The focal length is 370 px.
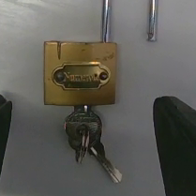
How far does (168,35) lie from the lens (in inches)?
6.37

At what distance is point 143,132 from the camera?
16.9 centimetres

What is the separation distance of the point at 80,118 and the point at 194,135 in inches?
2.67

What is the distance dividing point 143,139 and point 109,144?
16 millimetres

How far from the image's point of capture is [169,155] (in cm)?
12.8

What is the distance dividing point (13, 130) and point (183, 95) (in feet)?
0.25

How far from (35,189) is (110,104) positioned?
5.1 centimetres

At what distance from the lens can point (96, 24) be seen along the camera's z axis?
15.7 cm

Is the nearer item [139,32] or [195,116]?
[195,116]

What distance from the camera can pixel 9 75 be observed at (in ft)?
0.51

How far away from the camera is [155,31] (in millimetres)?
159

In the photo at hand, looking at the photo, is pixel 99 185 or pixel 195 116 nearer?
pixel 195 116

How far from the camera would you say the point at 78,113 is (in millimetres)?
160

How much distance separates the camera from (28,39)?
0.505 feet

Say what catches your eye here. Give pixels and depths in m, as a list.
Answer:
- brass padlock [81, 74]: 0.152 m

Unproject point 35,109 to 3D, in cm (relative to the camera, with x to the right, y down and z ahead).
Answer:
(-2.7, 0.5, 16.0)

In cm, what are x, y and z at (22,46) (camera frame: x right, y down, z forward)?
(-3.2, -2.2, 15.4)
